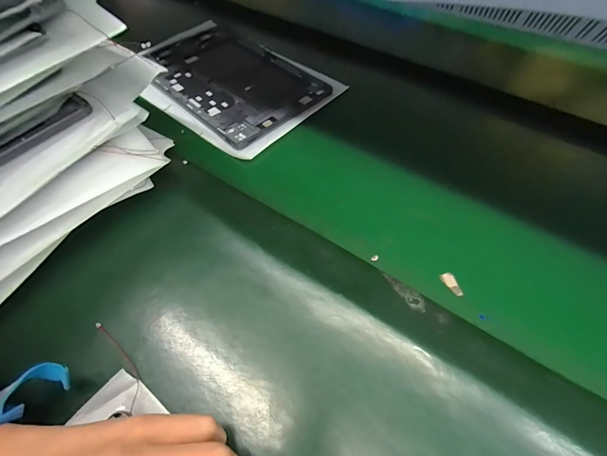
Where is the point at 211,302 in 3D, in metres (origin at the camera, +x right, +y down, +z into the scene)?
(-0.077, 0.063, 0.264)

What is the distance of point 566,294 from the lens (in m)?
0.299

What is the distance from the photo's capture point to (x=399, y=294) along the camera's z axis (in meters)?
0.261

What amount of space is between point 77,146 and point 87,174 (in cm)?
2.4

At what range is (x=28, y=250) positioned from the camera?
0.251m

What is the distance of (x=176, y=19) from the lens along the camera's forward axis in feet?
2.197

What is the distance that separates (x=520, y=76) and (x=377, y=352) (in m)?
1.156

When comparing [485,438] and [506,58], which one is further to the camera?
[506,58]

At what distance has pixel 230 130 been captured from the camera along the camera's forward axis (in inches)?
15.15

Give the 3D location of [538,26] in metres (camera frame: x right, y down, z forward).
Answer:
(0.241, -0.207, 0.324)

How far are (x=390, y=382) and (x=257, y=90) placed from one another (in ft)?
1.260

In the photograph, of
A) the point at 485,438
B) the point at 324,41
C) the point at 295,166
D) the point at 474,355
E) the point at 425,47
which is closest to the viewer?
the point at 485,438

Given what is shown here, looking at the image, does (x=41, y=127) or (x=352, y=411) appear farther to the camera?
(x=41, y=127)

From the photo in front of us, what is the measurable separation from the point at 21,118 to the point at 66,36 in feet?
0.229

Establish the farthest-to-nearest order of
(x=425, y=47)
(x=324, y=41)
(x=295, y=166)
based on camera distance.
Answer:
(x=425, y=47) > (x=324, y=41) > (x=295, y=166)

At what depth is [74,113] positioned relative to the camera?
0.265 m

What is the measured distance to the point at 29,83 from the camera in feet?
0.734

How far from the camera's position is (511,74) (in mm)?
1014

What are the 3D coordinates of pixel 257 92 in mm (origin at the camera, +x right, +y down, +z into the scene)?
(-63, -184, 430)

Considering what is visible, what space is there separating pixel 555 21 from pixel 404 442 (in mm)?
407

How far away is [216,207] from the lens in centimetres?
31.6

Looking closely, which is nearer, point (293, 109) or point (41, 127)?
point (41, 127)
